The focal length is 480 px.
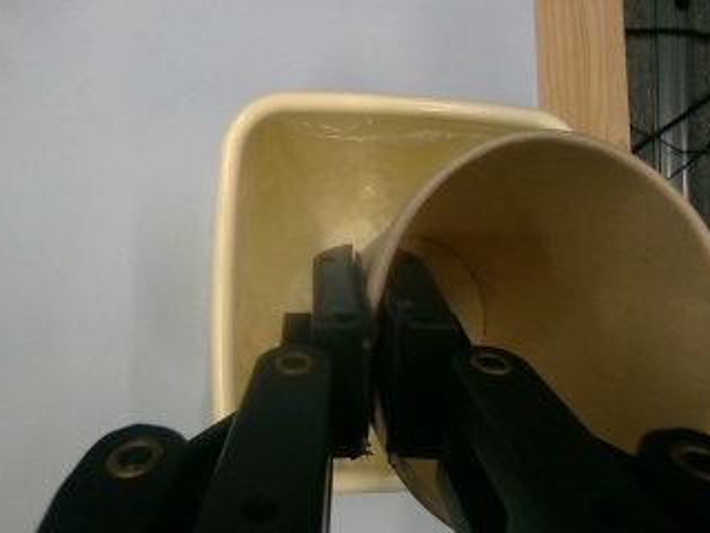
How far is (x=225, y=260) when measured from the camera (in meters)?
0.18

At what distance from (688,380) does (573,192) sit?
0.05 meters

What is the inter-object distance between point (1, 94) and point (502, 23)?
36.2 cm

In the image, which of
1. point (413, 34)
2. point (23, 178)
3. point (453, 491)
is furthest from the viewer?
point (413, 34)

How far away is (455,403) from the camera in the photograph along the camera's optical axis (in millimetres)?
71

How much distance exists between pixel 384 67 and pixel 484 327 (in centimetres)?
23.6

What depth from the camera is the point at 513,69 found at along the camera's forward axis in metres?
0.38

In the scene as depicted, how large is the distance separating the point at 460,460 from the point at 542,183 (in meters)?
0.08

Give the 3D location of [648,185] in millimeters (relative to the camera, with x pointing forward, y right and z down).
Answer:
(103, 60, -17)

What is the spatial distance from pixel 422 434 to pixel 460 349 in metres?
0.02

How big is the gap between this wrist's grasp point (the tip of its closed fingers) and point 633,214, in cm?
6.6

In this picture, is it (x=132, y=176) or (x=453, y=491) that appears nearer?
(x=453, y=491)

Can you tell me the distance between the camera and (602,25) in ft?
1.38

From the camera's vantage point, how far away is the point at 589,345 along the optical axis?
14.9 cm

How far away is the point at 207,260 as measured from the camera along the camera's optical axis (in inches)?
12.62

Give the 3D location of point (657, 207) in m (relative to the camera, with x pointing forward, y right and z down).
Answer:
(0.107, 0.064, -0.012)

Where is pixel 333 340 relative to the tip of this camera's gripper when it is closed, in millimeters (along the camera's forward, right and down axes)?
(-34, -3, 6)

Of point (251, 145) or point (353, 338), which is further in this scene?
point (251, 145)

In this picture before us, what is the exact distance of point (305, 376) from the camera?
7.0 centimetres

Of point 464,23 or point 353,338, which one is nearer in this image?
point 353,338

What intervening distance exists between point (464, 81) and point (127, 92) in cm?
24.4

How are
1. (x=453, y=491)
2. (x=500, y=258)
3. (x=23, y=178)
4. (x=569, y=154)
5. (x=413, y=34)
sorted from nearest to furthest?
(x=453, y=491) → (x=569, y=154) → (x=500, y=258) → (x=23, y=178) → (x=413, y=34)

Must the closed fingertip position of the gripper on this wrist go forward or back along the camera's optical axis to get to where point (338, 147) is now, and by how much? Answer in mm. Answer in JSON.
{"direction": "forward", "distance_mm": 109}

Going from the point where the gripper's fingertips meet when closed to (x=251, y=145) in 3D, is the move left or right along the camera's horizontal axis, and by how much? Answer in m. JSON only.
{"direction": "left", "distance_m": 0.041}

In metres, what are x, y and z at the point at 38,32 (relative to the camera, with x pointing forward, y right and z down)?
(0.302, -0.210, -0.156)

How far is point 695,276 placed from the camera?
10.7 centimetres

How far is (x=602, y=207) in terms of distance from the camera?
122 mm
